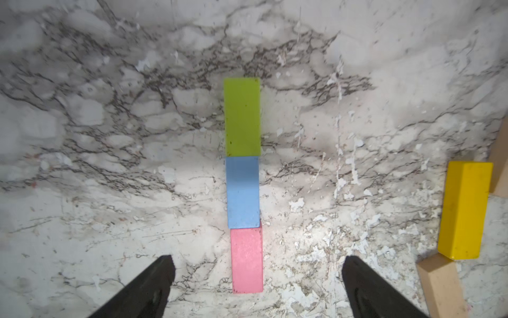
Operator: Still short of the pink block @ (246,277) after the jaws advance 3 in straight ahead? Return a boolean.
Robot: false
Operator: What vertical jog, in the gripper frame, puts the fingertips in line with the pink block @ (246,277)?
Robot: down 2.7 in
